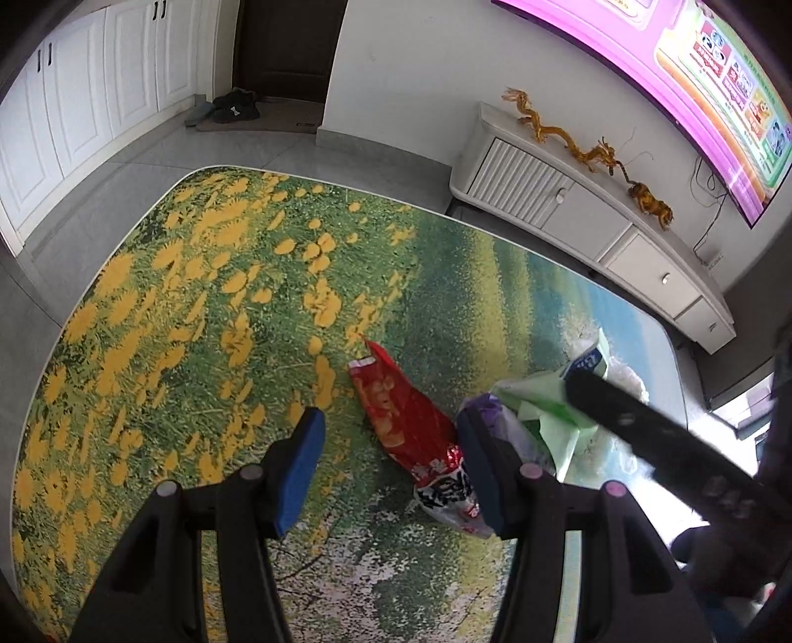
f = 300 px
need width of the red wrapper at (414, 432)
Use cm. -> 2.8
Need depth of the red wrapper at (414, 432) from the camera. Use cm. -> 12.6
